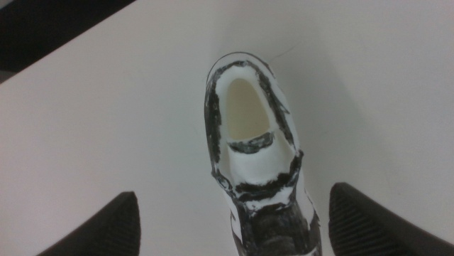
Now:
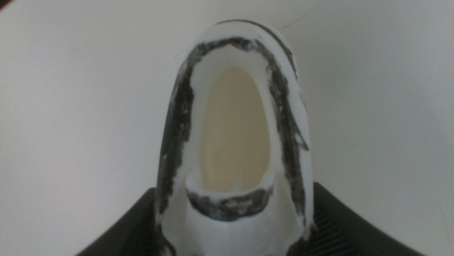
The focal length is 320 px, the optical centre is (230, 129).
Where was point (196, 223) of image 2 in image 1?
[244, 164]
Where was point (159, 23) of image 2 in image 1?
[191, 54]
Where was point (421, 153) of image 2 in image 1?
[366, 134]
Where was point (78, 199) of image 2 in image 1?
[125, 184]
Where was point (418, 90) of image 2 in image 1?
[361, 94]
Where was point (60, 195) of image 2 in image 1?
[110, 182]
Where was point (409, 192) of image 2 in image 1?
[361, 160]
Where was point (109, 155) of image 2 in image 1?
[151, 148]
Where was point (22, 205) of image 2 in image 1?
[76, 193]
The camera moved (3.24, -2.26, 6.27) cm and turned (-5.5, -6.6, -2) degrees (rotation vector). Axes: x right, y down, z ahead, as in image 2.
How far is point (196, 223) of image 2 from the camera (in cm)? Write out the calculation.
In image 1: (244, 164)
Lens distortion: small
With the camera's turn undone = (244, 164) rotated by (5.5, 6.6, 2) degrees = (280, 134)
Parallax in y = 134 − 223 = -89 px
Pixels from centre = 134 − 129 = 5 px
Depth = (focal length × move down − pixels from centre × move ahead) ÷ parallax = (320 × (-2.26) − 5 × 6.27) ÷ (-89) = (-723.2 − 31.35) ÷ (-89) = -754.55 ÷ (-89) = 8.5 cm
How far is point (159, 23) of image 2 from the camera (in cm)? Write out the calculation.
In image 1: (191, 54)
Lens distortion: small
With the camera's turn undone = (191, 54) rotated by (5.5, 6.6, 2) degrees = (231, 21)
Parallax in x = 231 − 159 = 72 px
Pixels from centre = 231 − 230 = 1 px
Depth = (focal length × move right − pixels from centre × move ahead) ÷ parallax = (320 × 3.24 − 1 × 6.27) ÷ 72 = (1036.8 − 6.27) ÷ 72 = 1030.53 ÷ 72 = 14.3 cm
